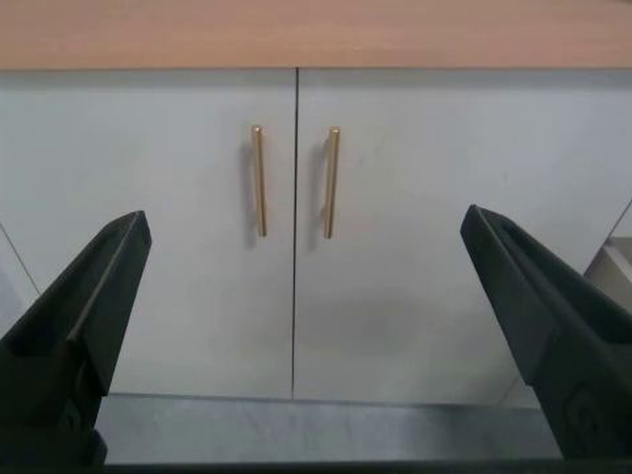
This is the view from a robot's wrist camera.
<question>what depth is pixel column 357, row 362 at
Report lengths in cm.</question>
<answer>78.4 centimetres</answer>
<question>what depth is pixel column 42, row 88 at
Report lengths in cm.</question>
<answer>42.3 centimetres</answer>
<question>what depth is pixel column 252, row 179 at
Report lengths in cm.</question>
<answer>51.0 centimetres</answer>
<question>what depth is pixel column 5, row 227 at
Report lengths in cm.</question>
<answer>54.6 centimetres</answer>
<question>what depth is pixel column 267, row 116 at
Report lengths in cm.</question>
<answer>45.6 centimetres</answer>
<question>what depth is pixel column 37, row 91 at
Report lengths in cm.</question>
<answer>42.4 centimetres</answer>
